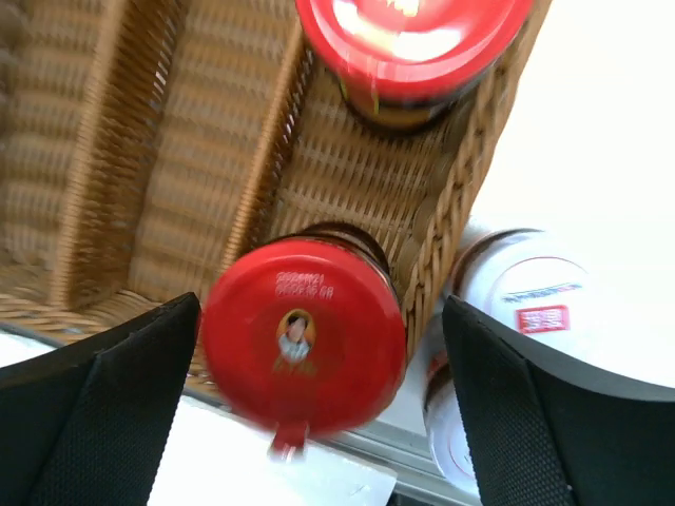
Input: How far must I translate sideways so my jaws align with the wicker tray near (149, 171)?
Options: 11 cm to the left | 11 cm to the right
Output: 11 cm to the left
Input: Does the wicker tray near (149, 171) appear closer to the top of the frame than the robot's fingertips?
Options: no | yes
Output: yes
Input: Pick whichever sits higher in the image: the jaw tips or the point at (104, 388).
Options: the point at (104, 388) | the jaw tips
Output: the jaw tips
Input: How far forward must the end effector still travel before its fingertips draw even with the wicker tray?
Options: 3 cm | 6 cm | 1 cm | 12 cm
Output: 12 cm
